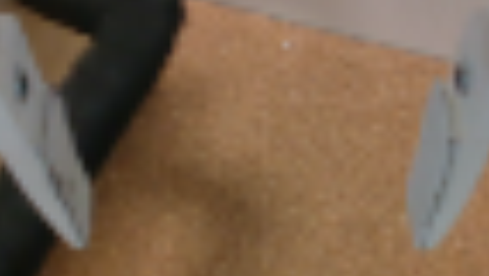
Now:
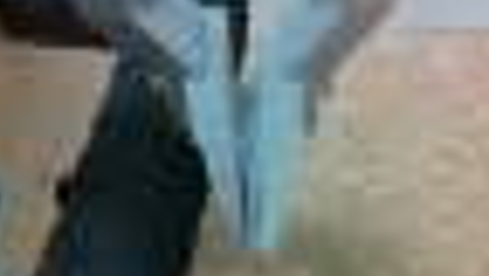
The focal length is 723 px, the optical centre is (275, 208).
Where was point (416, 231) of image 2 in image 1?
[204, 167]
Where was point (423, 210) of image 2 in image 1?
[215, 154]
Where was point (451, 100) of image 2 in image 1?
[273, 77]
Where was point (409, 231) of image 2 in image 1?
[199, 166]
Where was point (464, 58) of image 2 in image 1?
[299, 47]
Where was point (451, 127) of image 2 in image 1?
[263, 98]
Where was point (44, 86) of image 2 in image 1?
out of view
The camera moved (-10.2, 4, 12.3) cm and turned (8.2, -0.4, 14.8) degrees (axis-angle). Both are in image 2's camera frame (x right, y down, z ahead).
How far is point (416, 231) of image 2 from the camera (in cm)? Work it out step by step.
Same point in image 1: (204, 167)
Lens distortion: small
Corrected for the turn = (204, 167) rotated by (-8.2, 0.4, -14.8) degrees = (214, 288)
Shift in x = 214 − 416 = -202 px
Pixels from centre = 214 − 275 = -61 px
Depth = (focal length × move right − pixels from centre × move ahead) / shift = (723 × (-10.2) − (-61) × 12.3) / (-202) = (-7374.6 − (-750.3)) / (-202) = -6624.3 / (-202) = 32.8 cm
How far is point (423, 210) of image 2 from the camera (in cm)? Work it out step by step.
Same point in image 1: (215, 154)
Lens distortion: small
Corrected for the turn = (215, 154) rotated by (-8.2, 0.4, -14.8) degrees = (221, 273)
Shift in x = 221 − 423 = -202 px
Pixels from centre = 221 − 275 = -54 px
Depth = (focal length × move right − pixels from centre × move ahead) / shift = (723 × (-10.2) − (-54) × 12.3) / (-202) = (-7374.6 − (-664.2)) / (-202) = -6710.4 / (-202) = 33.2 cm
